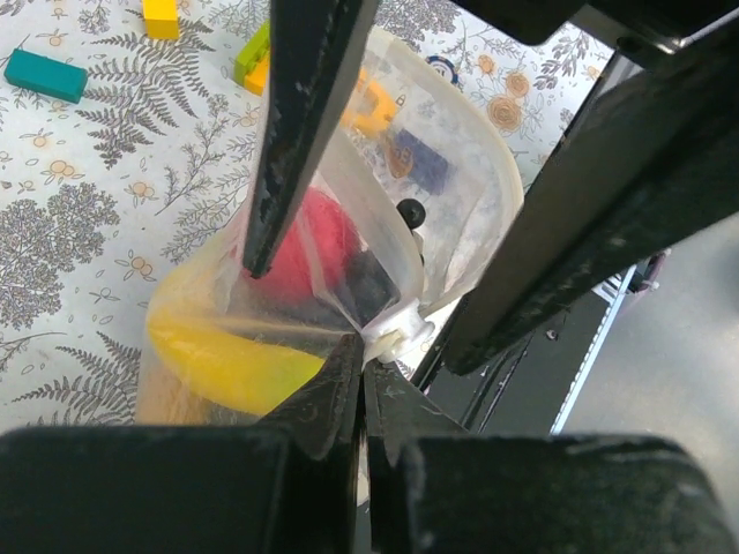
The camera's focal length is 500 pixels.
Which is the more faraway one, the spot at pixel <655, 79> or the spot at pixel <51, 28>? the spot at pixel <51, 28>
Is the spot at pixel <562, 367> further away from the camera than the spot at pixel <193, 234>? yes
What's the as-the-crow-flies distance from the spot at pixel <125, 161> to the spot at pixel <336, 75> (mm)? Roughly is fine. roughly 373 mm
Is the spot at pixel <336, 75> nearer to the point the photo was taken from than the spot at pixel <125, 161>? yes
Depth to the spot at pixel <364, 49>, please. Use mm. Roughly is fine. roughly 82 mm
